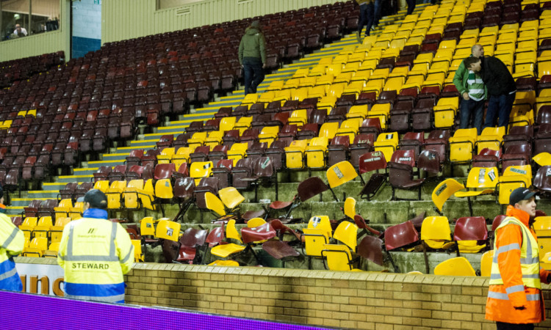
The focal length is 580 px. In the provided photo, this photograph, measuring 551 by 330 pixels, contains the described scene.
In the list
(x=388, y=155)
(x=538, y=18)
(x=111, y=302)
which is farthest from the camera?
(x=538, y=18)

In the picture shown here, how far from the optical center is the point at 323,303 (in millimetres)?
4508

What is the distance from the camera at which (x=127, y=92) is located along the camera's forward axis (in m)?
15.1

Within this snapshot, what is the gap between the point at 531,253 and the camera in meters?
3.29

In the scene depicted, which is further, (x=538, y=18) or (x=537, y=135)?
(x=538, y=18)

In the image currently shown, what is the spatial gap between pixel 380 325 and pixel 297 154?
477cm

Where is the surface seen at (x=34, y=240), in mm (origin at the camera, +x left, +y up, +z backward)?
(3358, -1048, -8062)

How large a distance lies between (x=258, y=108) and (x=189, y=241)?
5.06 m

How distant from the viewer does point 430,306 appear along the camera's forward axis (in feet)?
13.4

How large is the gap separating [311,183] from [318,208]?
1.18ft

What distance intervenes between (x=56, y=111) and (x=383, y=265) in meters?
11.9

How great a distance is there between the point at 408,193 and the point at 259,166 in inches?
90.1

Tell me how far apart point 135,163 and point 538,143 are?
7016 millimetres

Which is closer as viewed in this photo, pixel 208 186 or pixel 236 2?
pixel 208 186

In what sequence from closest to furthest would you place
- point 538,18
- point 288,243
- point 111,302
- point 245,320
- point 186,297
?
1. point 245,320
2. point 111,302
3. point 186,297
4. point 288,243
5. point 538,18

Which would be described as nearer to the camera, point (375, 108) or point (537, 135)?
point (537, 135)

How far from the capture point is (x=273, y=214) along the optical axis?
26.7 feet

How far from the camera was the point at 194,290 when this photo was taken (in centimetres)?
509

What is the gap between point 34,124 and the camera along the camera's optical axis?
14930 mm

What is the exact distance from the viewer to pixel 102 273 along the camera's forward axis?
3.82m

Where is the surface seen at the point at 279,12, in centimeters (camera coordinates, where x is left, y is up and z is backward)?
(-13, 476, -1808)

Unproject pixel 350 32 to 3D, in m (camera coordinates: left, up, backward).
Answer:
(-1.99, 3.51, -15.35)

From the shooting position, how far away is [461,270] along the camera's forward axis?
4.49 metres
